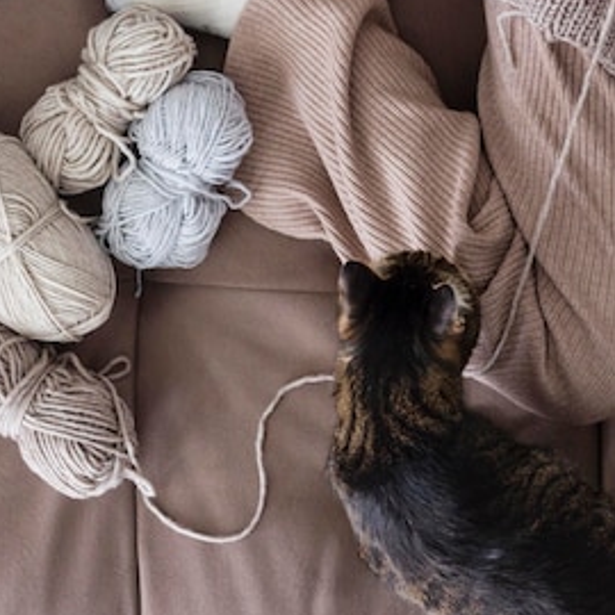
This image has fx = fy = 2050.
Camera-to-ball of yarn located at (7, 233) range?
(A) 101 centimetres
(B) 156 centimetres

B

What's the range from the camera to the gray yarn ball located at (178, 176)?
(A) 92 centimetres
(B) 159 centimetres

B

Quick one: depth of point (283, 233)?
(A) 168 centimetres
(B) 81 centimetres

A

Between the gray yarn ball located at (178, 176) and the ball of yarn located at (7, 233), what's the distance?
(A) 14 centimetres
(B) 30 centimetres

A

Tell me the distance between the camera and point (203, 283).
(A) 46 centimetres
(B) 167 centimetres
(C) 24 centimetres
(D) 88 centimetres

B

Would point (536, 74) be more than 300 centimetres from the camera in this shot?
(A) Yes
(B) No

B

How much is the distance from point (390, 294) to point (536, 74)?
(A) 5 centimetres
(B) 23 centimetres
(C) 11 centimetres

B

